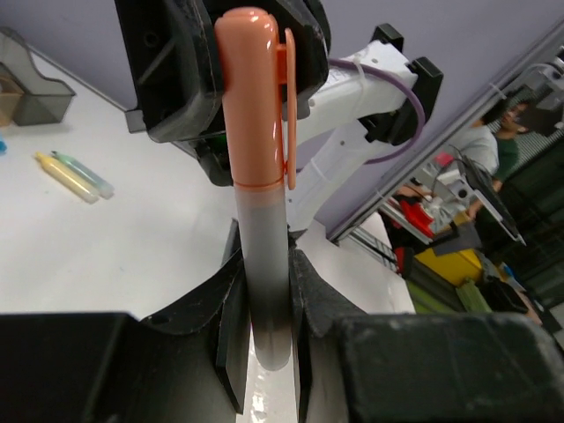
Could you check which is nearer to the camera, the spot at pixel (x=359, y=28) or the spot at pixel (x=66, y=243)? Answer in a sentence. Of the two, the spot at pixel (x=359, y=28) and the spot at pixel (x=66, y=243), the one nearest the camera is the spot at pixel (x=66, y=243).
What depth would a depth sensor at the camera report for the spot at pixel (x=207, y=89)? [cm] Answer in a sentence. From the lens, the spot at pixel (x=207, y=89) is about 8.0 cm away.
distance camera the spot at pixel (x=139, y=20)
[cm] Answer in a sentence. The camera's distance to the spot at pixel (x=139, y=20) comes out to 13.9 cm.
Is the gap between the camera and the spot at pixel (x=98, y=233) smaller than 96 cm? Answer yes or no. yes
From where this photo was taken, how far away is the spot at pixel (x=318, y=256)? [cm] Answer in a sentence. The spot at pixel (x=318, y=256) sits 83.2 cm from the camera.
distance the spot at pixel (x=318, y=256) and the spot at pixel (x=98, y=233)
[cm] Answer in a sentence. The spot at pixel (x=98, y=233) lies at a distance from the spot at pixel (x=318, y=256) of about 49.6 cm.
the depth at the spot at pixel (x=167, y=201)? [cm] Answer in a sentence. Along the camera's viewing axis, the spot at pixel (x=167, y=201) is 62.1 cm out.
